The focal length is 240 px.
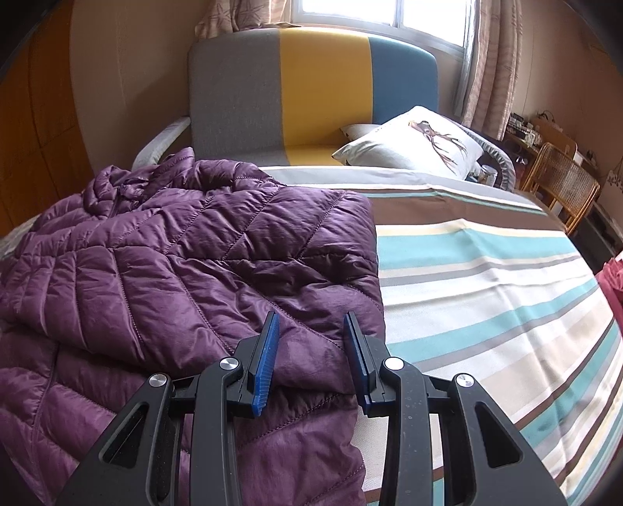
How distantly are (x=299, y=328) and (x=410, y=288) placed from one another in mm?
110

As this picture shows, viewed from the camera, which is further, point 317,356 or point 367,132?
point 367,132

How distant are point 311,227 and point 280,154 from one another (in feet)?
2.554

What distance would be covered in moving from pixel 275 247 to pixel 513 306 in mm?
226

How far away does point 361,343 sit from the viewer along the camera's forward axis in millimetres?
87

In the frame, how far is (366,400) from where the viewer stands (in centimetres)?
6.3

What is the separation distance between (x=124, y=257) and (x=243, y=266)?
0.096 metres

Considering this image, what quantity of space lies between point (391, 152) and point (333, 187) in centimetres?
37.6

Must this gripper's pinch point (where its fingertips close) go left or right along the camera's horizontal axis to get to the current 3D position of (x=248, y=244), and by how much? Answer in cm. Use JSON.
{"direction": "left", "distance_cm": 4.5}

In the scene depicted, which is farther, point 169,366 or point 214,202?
point 214,202

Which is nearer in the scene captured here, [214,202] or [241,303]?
[241,303]

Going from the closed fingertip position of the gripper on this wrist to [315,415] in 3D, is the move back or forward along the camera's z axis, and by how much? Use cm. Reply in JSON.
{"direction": "back", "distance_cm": 2.9}

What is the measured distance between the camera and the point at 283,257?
15.9 cm

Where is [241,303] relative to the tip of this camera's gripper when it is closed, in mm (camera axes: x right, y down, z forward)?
(-43, -10, 10)

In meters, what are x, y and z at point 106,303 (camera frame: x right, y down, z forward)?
(-0.130, 0.028, 0.109)

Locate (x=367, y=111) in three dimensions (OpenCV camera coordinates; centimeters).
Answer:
(23.9, -63.4, 86.0)

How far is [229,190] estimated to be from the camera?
21.3cm

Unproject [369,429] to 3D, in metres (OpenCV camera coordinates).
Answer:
(0.034, 0.098, 0.111)

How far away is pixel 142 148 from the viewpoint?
41.40 inches

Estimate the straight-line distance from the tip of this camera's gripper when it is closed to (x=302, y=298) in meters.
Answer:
0.020

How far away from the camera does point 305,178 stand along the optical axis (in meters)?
0.299

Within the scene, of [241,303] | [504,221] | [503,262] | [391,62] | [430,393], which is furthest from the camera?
[391,62]

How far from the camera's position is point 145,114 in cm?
91.9

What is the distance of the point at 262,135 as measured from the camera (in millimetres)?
855

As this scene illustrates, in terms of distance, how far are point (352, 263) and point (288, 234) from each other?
0.049 meters

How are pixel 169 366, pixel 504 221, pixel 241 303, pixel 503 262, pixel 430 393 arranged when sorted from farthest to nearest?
pixel 504 221 → pixel 503 262 → pixel 241 303 → pixel 169 366 → pixel 430 393

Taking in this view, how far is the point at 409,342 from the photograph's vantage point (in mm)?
153
